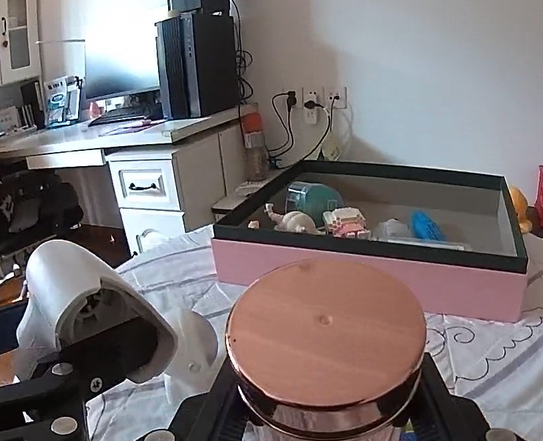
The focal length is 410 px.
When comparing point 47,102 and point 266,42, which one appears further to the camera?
point 47,102

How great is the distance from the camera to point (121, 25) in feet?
5.24

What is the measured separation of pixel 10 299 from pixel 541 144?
2.46m

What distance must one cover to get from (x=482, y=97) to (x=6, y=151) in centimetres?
203.5

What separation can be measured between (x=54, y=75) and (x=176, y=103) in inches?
51.73

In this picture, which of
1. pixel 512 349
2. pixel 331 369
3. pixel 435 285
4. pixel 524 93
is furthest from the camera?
pixel 524 93

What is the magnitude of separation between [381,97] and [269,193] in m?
1.10

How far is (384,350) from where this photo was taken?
7.9 centimetres

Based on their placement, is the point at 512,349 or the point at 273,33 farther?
the point at 273,33

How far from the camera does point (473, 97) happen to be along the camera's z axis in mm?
1281

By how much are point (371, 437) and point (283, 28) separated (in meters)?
1.61

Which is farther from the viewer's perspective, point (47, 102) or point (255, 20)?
point (47, 102)

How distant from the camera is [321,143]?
5.154 feet

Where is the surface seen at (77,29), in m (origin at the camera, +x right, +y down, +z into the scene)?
(-1.099, -1.070, 1.928)

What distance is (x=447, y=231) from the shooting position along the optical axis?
1.481ft

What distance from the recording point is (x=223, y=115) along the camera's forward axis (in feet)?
4.72

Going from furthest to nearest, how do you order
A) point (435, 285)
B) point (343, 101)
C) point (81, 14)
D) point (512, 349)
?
point (81, 14), point (343, 101), point (435, 285), point (512, 349)

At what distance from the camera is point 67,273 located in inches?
5.08

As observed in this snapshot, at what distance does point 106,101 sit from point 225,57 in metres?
0.77

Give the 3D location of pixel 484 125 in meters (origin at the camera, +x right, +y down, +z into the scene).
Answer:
(0.743, -0.357, 1.298)

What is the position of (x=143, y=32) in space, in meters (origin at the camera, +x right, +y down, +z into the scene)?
(-0.559, -0.799, 1.563)

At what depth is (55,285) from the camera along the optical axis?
125mm

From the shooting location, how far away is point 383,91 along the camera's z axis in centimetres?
141.8
